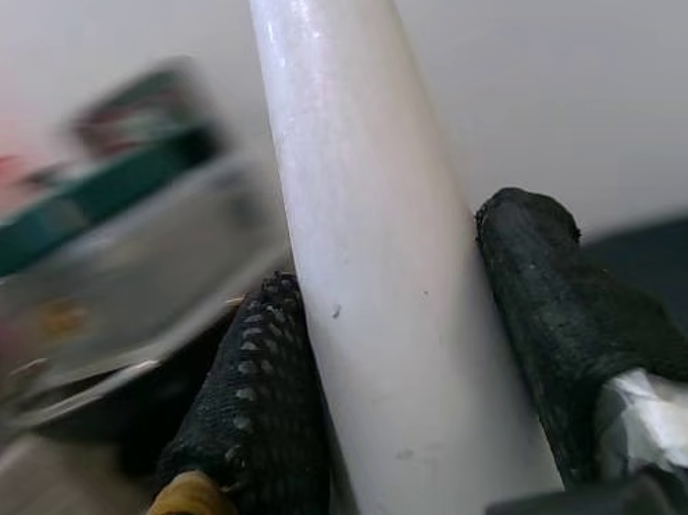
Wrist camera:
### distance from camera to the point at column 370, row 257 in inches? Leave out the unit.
3.2

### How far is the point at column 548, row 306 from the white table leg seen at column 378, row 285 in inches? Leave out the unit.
1.0

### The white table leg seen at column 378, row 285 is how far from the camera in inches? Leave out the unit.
3.2

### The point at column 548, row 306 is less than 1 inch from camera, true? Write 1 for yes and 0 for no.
0

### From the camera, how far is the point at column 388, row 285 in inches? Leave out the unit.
3.1

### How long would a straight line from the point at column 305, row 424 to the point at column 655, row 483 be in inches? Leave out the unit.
1.6

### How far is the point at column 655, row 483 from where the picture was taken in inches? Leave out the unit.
2.4

